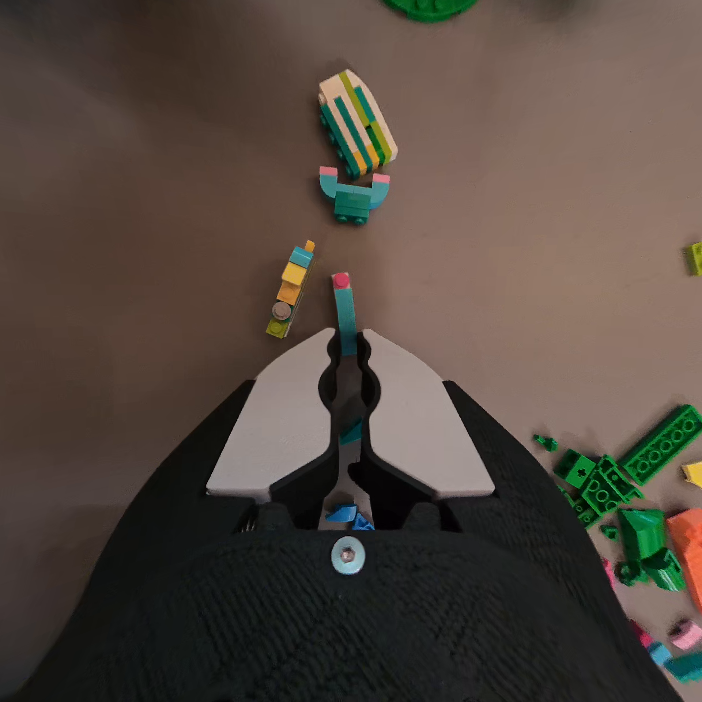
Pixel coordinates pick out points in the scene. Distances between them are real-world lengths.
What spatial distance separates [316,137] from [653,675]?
0.186 m

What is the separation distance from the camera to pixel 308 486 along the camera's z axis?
0.228 ft

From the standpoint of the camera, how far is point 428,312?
0.151m

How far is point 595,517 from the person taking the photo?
16.0 centimetres

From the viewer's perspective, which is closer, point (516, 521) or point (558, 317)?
point (516, 521)

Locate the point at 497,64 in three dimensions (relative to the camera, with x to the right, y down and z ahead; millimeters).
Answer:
(69, -136, 140)

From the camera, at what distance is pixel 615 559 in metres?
0.168

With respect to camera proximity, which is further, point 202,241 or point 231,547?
point 202,241

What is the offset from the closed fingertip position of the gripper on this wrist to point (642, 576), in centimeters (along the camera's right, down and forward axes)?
(16.2, 13.3, 1.9)

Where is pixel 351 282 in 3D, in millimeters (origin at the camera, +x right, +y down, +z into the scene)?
(0, -34, 147)

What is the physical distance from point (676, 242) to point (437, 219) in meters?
0.125

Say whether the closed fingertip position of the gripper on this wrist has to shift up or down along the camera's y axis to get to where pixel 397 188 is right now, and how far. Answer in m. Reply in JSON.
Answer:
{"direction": "up", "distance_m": 0.071}

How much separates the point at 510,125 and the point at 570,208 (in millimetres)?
51

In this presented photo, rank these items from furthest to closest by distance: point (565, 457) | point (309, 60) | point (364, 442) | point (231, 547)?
point (565, 457), point (309, 60), point (364, 442), point (231, 547)

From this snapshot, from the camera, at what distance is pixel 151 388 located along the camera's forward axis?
148mm

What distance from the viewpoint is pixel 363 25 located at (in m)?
0.136

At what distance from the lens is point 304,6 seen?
13.4cm

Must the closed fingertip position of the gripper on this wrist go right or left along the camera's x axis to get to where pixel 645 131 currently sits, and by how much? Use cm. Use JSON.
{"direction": "right", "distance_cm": 14.6}

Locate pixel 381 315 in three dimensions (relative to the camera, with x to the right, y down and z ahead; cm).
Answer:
(1.5, -1.8, 15.0)

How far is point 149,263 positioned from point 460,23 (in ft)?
0.608

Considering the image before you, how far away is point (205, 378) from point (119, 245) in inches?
2.94

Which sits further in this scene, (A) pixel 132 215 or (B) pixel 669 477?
(B) pixel 669 477

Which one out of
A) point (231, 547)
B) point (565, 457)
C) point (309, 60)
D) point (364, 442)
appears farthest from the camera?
point (565, 457)

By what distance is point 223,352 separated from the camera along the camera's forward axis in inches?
5.82

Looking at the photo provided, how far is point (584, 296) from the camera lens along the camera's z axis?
0.153 meters

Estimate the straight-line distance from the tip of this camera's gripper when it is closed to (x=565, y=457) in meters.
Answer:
0.135

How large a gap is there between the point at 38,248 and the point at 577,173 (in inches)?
10.38
